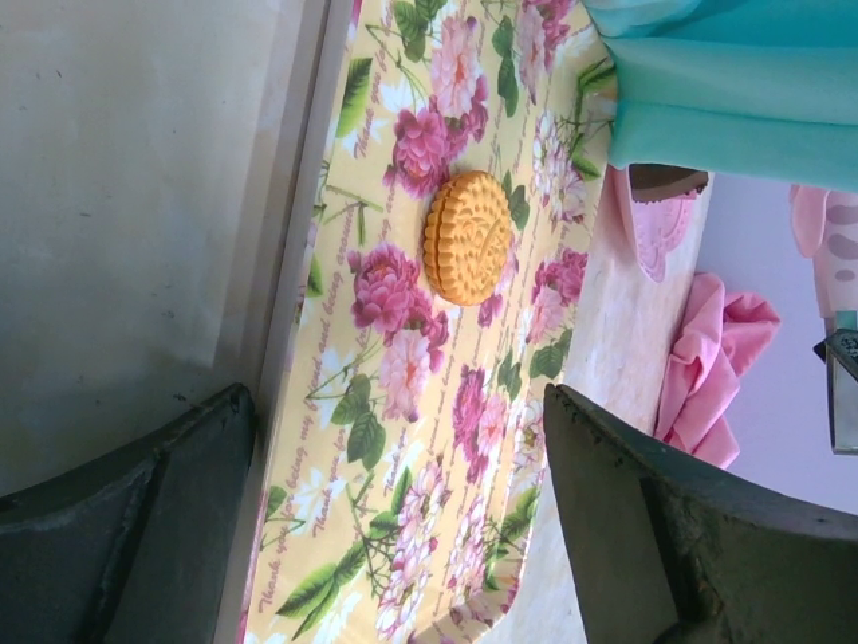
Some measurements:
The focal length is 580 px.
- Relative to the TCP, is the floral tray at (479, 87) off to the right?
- Yes.
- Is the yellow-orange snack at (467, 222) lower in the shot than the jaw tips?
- No.
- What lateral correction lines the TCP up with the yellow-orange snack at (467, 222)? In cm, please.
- Right by 2.5 centimetres.
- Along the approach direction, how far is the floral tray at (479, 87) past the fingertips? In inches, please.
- 4.8 inches.
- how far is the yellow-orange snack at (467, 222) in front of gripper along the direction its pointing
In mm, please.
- 73 millimetres.
